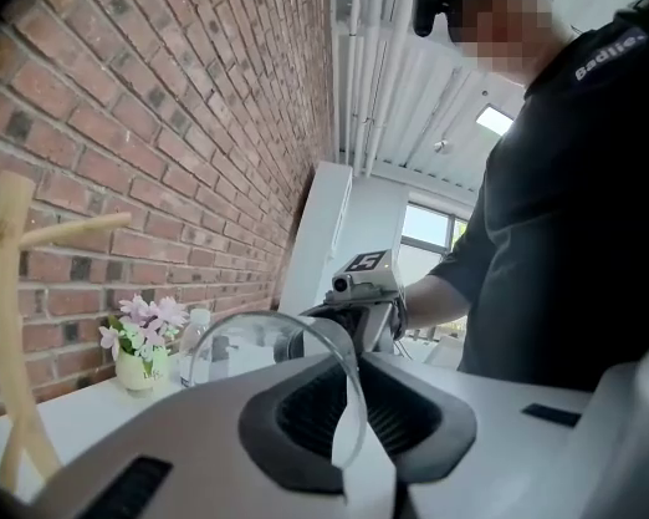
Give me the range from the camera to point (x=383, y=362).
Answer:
It's about 85 millimeters away.
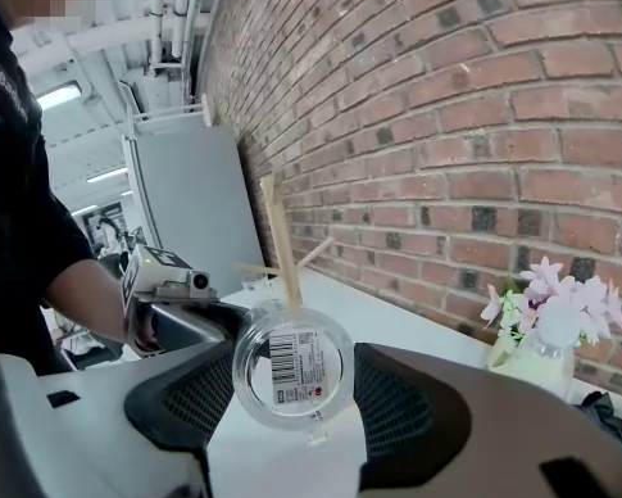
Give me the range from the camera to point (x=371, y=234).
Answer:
It's about 493 millimeters away.
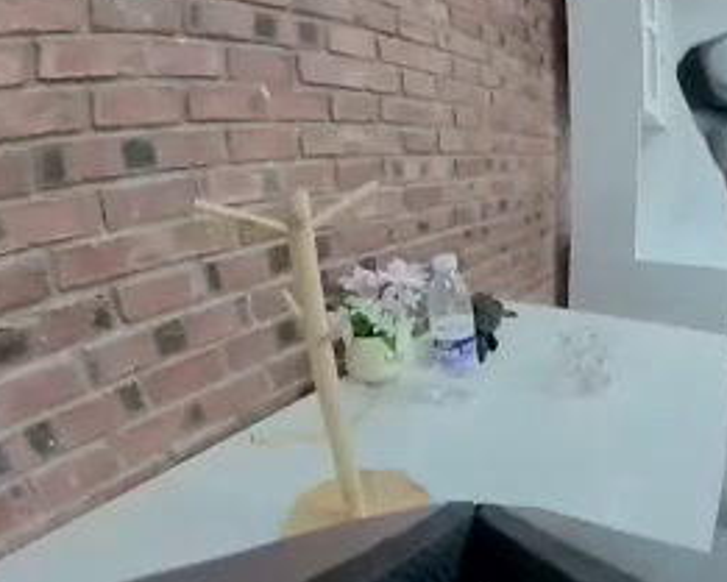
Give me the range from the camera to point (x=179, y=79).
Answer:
It's about 522 millimeters away.
